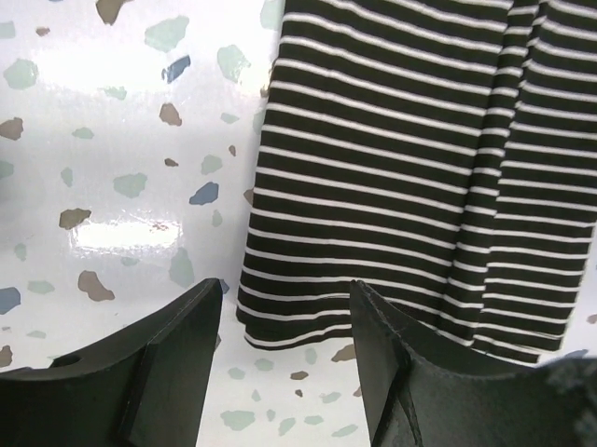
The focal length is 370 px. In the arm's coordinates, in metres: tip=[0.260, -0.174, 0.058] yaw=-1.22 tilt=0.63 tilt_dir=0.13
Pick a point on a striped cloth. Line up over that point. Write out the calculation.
Striped cloth: pixel (427, 162)
Where the gripper would land: (275, 259)
Error right in the picture ~ 0.079 m
Error up in the picture ~ 0.049 m
Picture right, in the arm's axes = (cos(yaw), sin(yaw)) = (cos(-1.22), sin(-1.22)) = (0.344, -0.939)
Picture up, in the arm's axes = (-sin(yaw), cos(yaw)) = (0.939, 0.344)
Move = error right * picture right + error up * picture up = 0.079 * (0.344, -0.939) + 0.049 * (0.939, 0.344) = (0.073, -0.057) m
Goal = tip + move = (0.260, -0.174) + (0.073, -0.057) = (0.333, -0.231) m
Distance to move = sqrt(0.073**2 + (-0.057)**2) = 0.093 m
Lined up already (within 0.02 m)? 0.093 >= 0.02, so no
